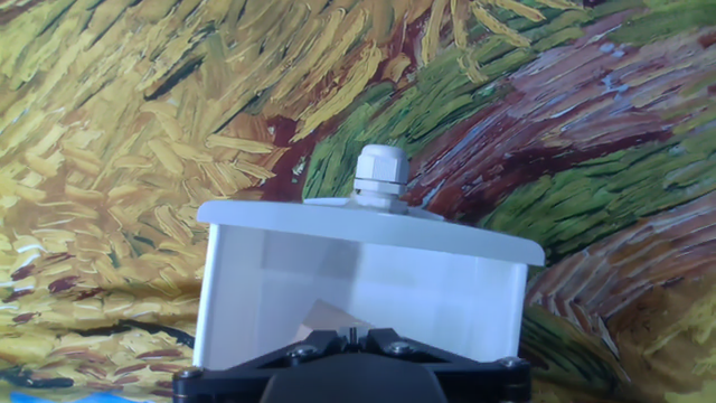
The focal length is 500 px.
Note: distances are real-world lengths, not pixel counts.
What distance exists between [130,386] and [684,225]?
483 millimetres

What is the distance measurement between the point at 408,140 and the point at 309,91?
9.4 centimetres

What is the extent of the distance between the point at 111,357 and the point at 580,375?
1.299 ft

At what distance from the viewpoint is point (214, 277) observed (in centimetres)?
24.8

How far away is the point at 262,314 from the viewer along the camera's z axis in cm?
32.4

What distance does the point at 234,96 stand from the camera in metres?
0.431

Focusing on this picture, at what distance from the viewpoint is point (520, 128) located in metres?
0.418

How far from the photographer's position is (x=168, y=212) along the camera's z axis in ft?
1.432

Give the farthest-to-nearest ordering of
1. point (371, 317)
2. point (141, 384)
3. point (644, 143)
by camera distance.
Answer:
1. point (141, 384)
2. point (644, 143)
3. point (371, 317)

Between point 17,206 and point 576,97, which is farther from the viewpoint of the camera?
point 17,206

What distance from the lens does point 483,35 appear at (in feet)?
1.370

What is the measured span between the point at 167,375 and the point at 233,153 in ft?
0.653

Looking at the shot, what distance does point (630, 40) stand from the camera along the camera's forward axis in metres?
0.411

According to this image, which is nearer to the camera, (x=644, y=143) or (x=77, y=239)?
(x=644, y=143)

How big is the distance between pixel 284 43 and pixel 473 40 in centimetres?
15.8

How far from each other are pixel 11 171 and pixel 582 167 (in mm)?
488

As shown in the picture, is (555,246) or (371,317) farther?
(555,246)

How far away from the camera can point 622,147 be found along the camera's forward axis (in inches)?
16.27

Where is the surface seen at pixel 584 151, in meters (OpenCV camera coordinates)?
(0.183, -0.037, 0.415)

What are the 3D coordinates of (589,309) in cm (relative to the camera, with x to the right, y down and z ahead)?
(18.7, 9.2, 41.7)

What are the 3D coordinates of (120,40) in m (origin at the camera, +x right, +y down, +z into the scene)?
(-0.207, -0.134, 0.436)

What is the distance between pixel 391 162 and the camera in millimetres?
260

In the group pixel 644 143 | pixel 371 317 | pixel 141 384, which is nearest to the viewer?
pixel 371 317
